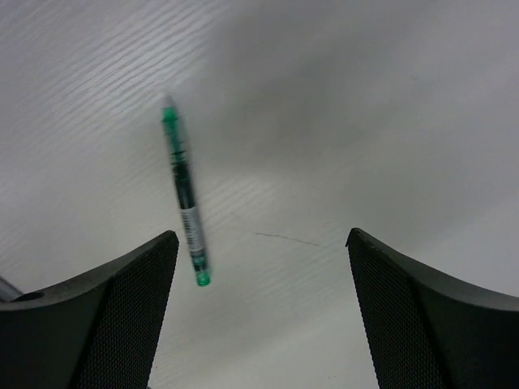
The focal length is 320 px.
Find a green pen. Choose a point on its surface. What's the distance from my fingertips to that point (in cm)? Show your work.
Where the fingertips would meet: pixel (260, 235), depth ≈ 14.9 cm
Green pen: pixel (190, 215), depth ≈ 19.1 cm
Ahead = object depth - fingertip depth = 19.1 - 14.9 = 4.2 cm
Right of the fingertips ≈ -4.3 cm
Down from the fingertips ≈ -0.7 cm
Distance = sqrt(ahead^2 + right^2 + down^2) = sqrt(4.2^2 + (-4.3)^2 + (-0.7)^2) = 6.1 cm
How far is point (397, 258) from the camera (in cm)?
10.5
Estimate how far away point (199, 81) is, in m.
0.167
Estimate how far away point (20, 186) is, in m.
0.180
